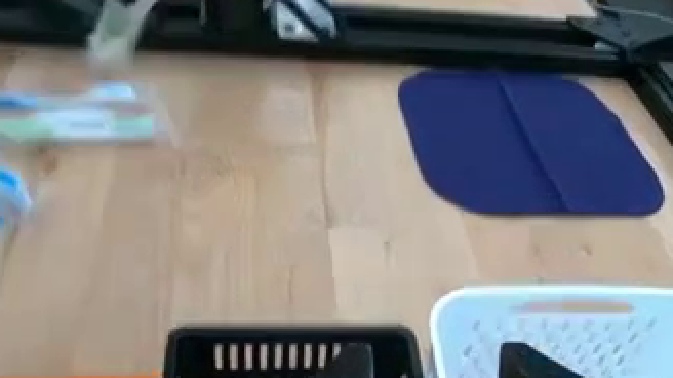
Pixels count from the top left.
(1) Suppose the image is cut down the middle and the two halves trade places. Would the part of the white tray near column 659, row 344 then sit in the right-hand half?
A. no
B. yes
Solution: A.
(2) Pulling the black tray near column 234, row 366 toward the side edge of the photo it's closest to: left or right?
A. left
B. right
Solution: A.
